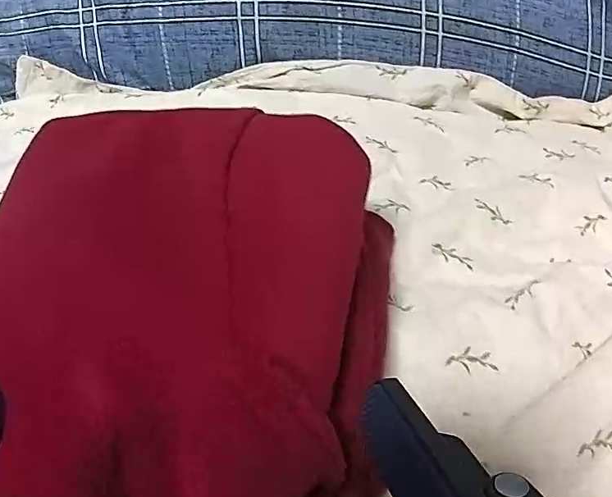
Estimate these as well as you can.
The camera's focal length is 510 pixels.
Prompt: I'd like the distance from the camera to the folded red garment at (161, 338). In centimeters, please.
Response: 16.4 centimeters

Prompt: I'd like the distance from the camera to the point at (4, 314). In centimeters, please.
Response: 17.3 centimeters

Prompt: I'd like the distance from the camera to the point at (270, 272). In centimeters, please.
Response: 17.9 centimeters

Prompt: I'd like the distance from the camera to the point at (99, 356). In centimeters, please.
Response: 15.8 centimeters

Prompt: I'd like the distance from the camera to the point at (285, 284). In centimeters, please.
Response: 17.5 centimeters

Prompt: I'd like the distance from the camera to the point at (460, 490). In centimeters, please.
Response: 7.9 centimeters

